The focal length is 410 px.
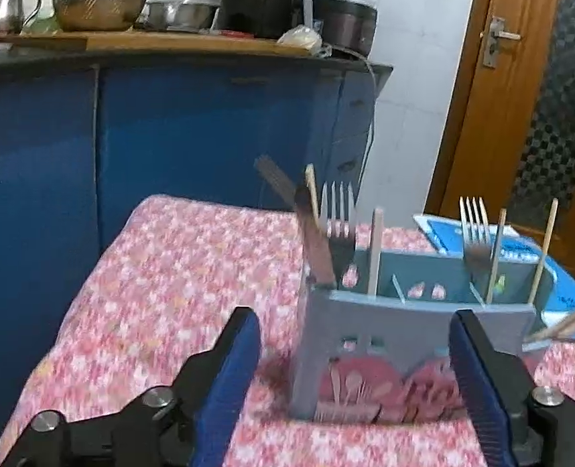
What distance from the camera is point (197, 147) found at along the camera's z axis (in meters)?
0.754

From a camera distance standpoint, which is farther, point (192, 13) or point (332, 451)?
point (192, 13)

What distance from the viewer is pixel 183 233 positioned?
482 mm

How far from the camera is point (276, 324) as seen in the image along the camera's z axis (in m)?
0.358

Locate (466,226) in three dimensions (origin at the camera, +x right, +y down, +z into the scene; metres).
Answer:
(0.131, -0.004, 0.282)

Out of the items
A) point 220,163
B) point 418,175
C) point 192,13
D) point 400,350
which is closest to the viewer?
point 400,350

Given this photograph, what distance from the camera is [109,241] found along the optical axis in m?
0.636

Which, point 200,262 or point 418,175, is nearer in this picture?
point 200,262

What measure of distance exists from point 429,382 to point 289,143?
88.9 centimetres

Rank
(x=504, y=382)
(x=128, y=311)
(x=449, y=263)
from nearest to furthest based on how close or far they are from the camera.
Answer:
(x=504, y=382) → (x=449, y=263) → (x=128, y=311)

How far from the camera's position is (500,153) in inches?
51.46

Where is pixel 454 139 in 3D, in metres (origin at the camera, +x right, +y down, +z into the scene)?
(0.600, -0.341, 1.379)

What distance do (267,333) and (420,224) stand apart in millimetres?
347

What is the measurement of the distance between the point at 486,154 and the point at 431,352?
130.4 cm

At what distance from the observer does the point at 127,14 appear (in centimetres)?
68.5

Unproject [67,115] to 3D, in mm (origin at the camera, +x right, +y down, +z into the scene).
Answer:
(-302, -150, 482)

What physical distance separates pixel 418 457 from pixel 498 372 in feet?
0.657

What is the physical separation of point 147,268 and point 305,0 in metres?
0.987

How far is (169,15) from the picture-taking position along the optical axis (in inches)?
36.25

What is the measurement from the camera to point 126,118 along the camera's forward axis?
579 mm

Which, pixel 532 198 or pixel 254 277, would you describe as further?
pixel 532 198

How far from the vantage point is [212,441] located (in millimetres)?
77

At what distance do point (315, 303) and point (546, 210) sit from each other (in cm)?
145.8
